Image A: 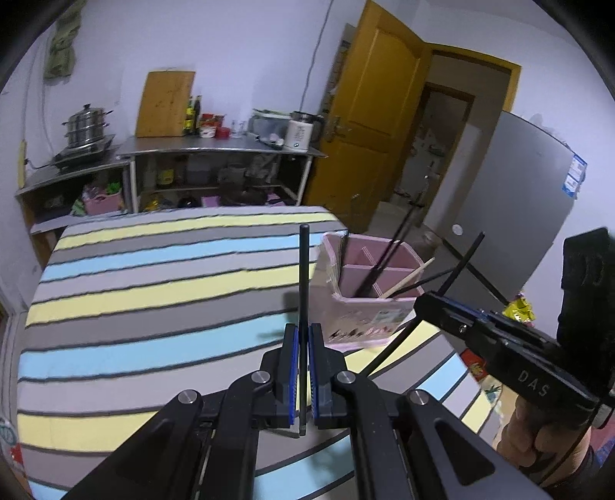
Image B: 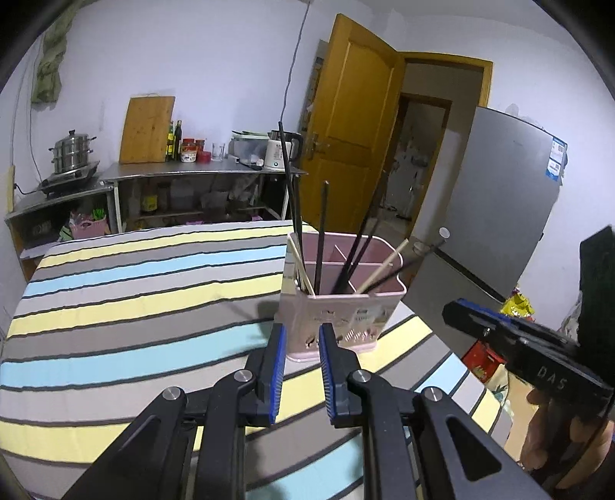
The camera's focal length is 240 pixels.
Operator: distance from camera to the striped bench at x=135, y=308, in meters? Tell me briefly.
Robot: From the viewpoint of this photo, the striped bench at x=135, y=308 is 0.29 m away.
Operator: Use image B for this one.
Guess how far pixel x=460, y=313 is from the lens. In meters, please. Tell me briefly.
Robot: Along the camera's viewing axis, pixel x=460, y=313 is 0.14 m out.
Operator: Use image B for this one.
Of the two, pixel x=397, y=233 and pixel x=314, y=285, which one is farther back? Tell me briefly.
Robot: Of pixel x=397, y=233 and pixel x=314, y=285, the camera is farther from pixel x=397, y=233.
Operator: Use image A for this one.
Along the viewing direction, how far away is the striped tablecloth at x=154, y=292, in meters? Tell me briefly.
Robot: The striped tablecloth at x=154, y=292 sits 0.32 m from the camera.
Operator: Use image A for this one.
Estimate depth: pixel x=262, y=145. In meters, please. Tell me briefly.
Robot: From where the picture was taken, pixel x=262, y=145 is about 1.23 m away.
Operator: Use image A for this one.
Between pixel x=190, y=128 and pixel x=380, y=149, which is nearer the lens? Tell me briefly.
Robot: Comparing how far pixel x=380, y=149 and pixel x=190, y=128 are from the camera, the nearer is pixel x=190, y=128.
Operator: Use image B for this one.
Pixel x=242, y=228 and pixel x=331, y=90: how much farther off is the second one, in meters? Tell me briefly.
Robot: Taking pixel x=242, y=228 as the reference, pixel x=331, y=90 is farther away by 0.62 m.
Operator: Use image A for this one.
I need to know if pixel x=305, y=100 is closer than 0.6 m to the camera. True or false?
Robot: False
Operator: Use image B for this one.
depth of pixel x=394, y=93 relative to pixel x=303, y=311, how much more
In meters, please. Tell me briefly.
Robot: Measured from the camera, pixel x=394, y=93 sits behind pixel x=303, y=311 by 1.21 m.
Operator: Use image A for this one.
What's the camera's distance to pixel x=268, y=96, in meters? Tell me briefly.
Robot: Pixel x=268, y=96 has a depth from the camera of 1.30 m.
